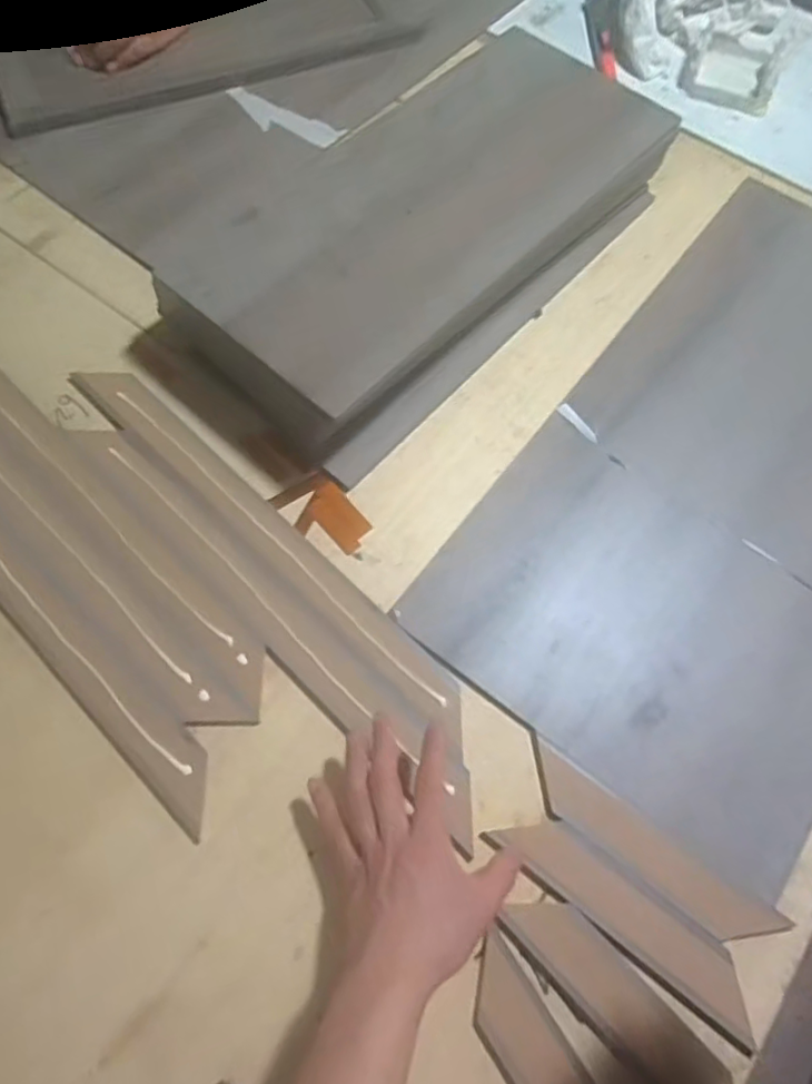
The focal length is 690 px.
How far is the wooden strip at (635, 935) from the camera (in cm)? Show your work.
Edges: (487, 832), (754, 1048)
Physical size ≈ 25.1 cm
Size in the image = √((754 - 487)² + (1048 - 832)²) = 343 px
Depth = focal length · physical size / size in the image = 690 · 25.1 / 343 = 50.5 cm
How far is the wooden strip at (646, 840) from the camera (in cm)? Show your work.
Edges: (534, 745), (788, 930)
Physical size ≈ 23.8 cm
Size in the image = √((788 - 534)² + (930 - 745)²) = 314 px
Depth = focal length · physical size / size in the image = 690 · 23.8 / 314 = 52.3 cm
